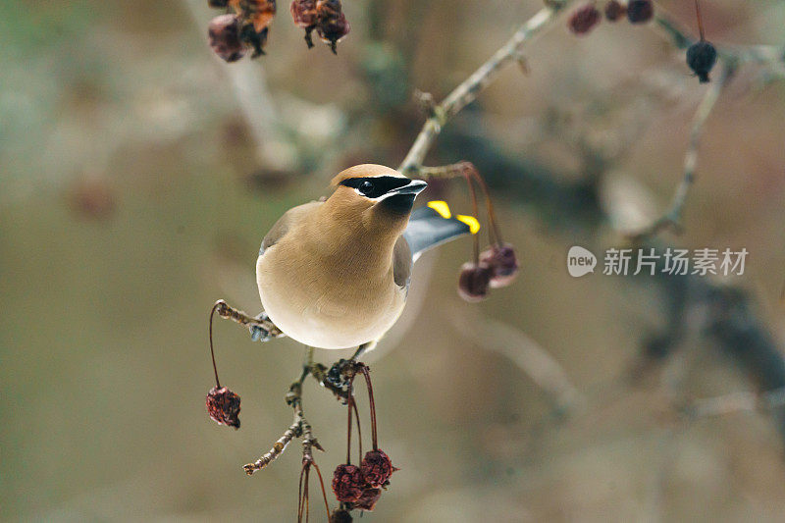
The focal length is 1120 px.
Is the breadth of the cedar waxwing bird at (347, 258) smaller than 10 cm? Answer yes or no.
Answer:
Yes
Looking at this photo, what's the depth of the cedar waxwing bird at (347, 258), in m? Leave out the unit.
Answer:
0.340
